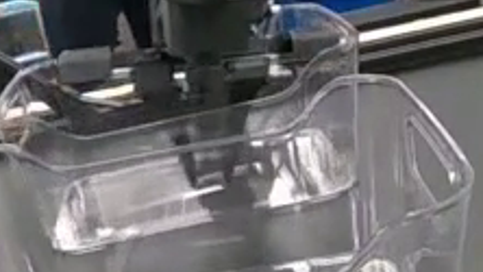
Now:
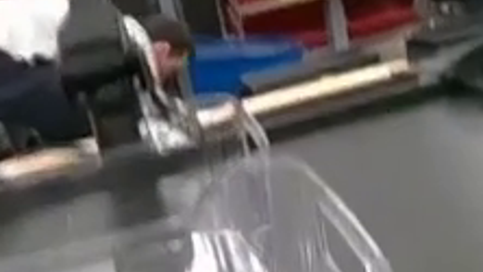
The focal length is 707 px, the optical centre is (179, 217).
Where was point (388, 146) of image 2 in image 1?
out of view
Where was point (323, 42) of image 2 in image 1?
out of view
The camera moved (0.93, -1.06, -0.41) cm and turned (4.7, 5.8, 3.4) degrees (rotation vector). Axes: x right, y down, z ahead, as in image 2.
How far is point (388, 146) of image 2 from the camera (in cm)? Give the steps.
In image 1: out of view, so can't triangulate
Depth ≈ 68.8 cm
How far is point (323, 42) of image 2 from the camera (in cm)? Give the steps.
In image 1: out of view, so can't triangulate
Depth ≈ 363.8 cm
